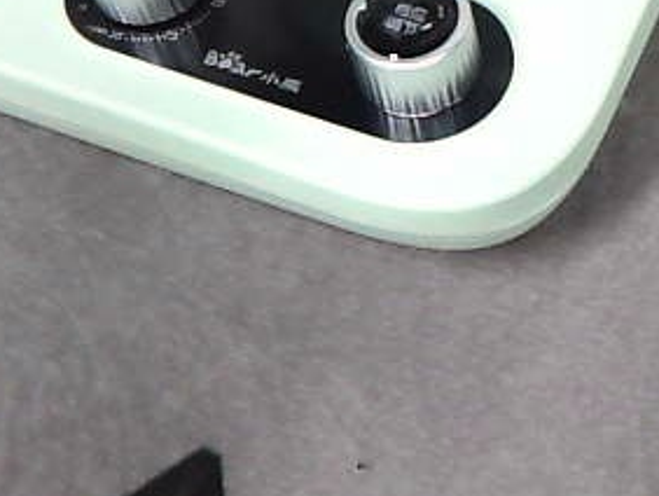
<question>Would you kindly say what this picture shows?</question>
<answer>It shows the rounded corner of a pale green appliance with silver knobs on a black panel, resting on a grey surface.</answer>
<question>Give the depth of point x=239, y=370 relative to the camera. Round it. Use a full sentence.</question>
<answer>The z-distance from the camera to point x=239, y=370 is 31 centimeters.</answer>
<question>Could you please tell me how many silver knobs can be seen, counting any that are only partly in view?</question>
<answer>Two silver knobs.</answer>
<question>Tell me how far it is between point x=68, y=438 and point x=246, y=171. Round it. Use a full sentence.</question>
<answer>In the real scene, point x=68, y=438 and point x=246, y=171 are separated by 9 centimeters, point to point.</answer>
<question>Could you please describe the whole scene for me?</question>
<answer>A pale mint-green device with rounded corners sits at the top of the view, with silver knobs set in a black control panel that has light markings. Below it is a mostly bare, mottled grey surface. A dark, angular shape pokes in at the bottom edge, probably part of the gripper, and there is a tiny dark speck to its right.</answer>
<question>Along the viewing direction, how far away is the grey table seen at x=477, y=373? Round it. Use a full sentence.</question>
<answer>The grey table seen at x=477, y=373 is at a depth of 30 centimeters.</answer>
